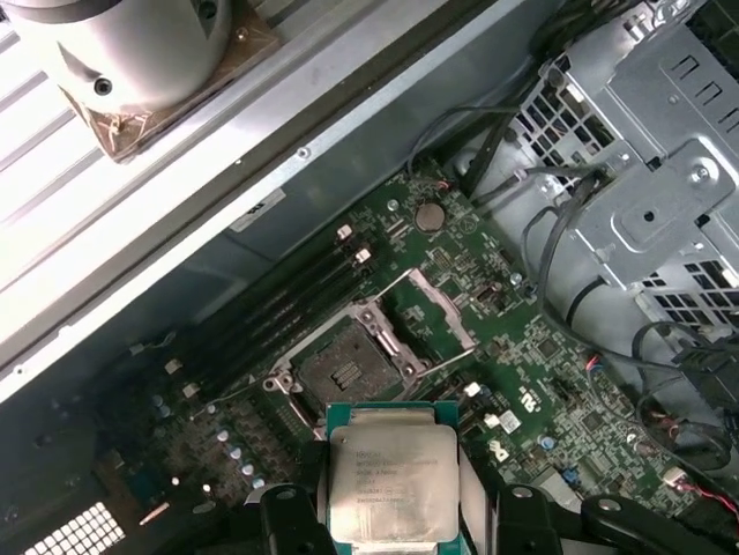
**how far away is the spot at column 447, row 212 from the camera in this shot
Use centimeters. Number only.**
32.7

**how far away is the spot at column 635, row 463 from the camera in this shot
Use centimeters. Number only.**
31.3

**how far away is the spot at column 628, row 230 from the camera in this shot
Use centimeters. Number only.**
24.1

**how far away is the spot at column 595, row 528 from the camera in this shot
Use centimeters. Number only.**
10.3

